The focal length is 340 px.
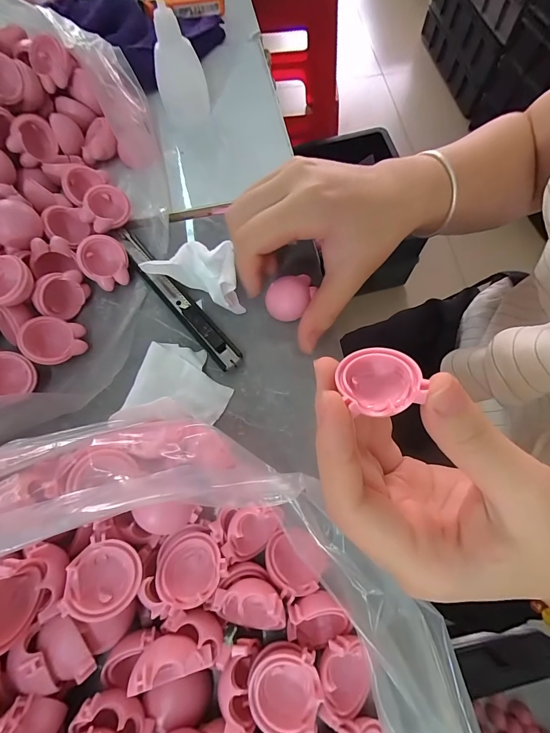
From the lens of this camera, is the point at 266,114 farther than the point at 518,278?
No

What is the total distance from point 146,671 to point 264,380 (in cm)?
13.8

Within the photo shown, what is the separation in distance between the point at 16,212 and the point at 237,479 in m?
0.214

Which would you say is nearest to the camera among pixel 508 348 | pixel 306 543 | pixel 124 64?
pixel 306 543

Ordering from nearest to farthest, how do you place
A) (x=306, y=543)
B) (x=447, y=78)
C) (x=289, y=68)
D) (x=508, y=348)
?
(x=306, y=543) → (x=508, y=348) → (x=289, y=68) → (x=447, y=78)

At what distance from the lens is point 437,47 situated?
1518 mm

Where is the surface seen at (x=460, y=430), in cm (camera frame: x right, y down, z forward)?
(6.4, 2.2, 11.7)

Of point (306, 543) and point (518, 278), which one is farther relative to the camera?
point (518, 278)

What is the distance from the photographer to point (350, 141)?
1.004 meters

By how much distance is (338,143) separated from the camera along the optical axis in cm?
99.5

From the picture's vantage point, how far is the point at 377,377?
0.439 feet

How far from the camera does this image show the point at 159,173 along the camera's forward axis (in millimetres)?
257

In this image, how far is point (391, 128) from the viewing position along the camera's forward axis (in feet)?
6.065

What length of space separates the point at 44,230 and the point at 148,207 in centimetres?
7.0

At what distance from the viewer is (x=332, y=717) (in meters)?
0.137

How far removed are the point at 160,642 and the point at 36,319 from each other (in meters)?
0.181

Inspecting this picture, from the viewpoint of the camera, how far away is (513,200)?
0.931ft

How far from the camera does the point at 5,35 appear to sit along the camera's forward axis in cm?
24.5

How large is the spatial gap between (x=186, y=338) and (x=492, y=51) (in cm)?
168.1

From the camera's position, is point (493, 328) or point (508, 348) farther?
point (493, 328)

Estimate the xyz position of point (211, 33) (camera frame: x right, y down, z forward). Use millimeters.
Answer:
(-56, -298, 302)

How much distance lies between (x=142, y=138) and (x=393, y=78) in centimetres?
187.3

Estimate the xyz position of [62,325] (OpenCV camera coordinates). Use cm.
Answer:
(-12.9, -2.5, 20.5)
